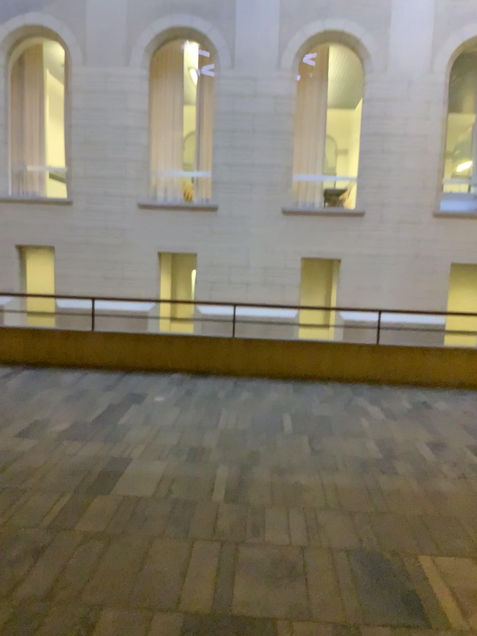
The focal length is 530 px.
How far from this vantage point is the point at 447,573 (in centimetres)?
263

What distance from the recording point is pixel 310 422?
16.0ft

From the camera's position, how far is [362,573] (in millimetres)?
2590

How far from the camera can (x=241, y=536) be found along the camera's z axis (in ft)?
9.50

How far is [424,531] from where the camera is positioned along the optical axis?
9.93 feet

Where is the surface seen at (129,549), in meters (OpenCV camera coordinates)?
(-0.56, 1.22, 2.72)

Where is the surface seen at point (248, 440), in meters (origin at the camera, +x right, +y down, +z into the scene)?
(0.09, 1.06, 4.38)

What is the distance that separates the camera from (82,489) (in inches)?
132

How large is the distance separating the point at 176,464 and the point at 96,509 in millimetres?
802

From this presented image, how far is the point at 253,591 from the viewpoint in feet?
7.96

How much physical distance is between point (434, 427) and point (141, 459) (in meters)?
2.66

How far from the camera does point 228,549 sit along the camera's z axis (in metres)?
2.77

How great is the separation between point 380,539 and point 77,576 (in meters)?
1.59

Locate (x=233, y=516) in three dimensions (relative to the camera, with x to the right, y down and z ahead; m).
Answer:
(-0.02, 1.20, 3.11)

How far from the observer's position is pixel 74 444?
4090 millimetres
